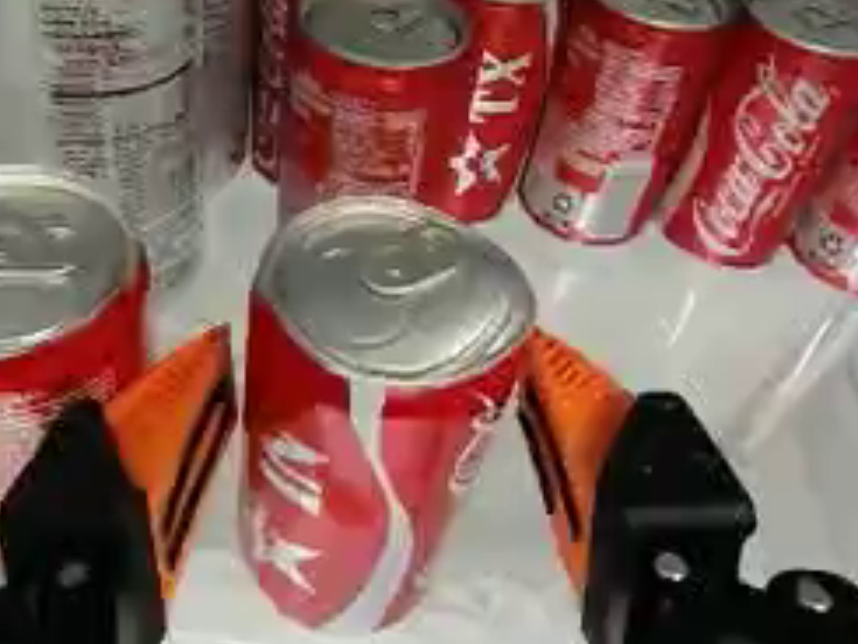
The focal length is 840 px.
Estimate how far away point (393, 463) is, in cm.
17.1
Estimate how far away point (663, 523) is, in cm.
12.8
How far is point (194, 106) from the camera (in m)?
0.250
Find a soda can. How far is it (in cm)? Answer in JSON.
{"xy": [393, 316], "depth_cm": 16.5}
